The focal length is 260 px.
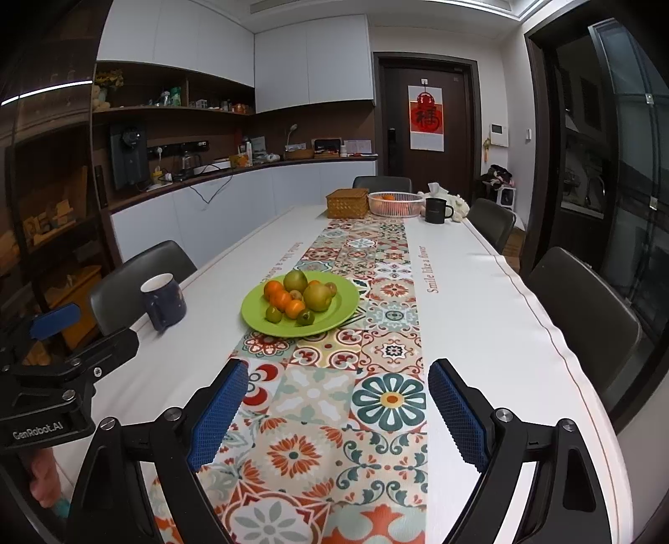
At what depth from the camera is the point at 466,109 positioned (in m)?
1.807

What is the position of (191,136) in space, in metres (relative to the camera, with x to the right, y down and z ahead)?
(-1.117, -1.156, 1.475)

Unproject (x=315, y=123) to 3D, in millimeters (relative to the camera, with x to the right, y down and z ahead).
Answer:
(-212, -1503, 2008)

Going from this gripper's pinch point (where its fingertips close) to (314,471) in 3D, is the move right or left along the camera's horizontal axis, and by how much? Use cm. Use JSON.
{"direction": "left", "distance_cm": 2.5}

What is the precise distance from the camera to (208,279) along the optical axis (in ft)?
2.025

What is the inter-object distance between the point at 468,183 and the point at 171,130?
260.0 cm

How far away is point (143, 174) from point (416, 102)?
91.21 inches

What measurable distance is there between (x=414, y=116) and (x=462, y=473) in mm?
2601

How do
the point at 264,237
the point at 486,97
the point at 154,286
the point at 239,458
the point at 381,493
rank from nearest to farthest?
the point at 381,493 < the point at 239,458 < the point at 154,286 < the point at 264,237 < the point at 486,97

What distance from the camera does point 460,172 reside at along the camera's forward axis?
213.8 centimetres

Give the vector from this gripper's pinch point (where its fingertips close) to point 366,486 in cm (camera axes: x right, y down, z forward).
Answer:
(2.6, 15.6, 6.6)

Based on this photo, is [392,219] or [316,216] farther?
[316,216]

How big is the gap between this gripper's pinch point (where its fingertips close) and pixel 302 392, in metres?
0.209

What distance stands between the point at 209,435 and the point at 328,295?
37.8cm

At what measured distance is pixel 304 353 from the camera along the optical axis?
14.70 inches

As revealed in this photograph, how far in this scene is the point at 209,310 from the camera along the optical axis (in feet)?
1.587

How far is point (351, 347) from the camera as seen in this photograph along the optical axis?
381 mm

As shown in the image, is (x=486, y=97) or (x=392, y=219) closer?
(x=392, y=219)

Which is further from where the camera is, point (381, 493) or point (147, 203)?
point (147, 203)

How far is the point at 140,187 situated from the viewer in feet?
3.674

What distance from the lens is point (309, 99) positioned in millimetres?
1672

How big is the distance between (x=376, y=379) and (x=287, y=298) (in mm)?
215

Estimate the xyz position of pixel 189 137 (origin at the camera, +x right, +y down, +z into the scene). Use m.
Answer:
(-1.122, -1.135, 1.459)

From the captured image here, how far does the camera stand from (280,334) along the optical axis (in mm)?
380

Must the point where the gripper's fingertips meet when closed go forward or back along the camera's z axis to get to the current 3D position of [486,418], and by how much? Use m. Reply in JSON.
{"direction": "back", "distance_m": 0.059}

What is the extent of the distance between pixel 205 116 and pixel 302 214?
1.340 meters

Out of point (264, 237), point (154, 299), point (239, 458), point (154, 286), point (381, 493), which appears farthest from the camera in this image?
point (264, 237)
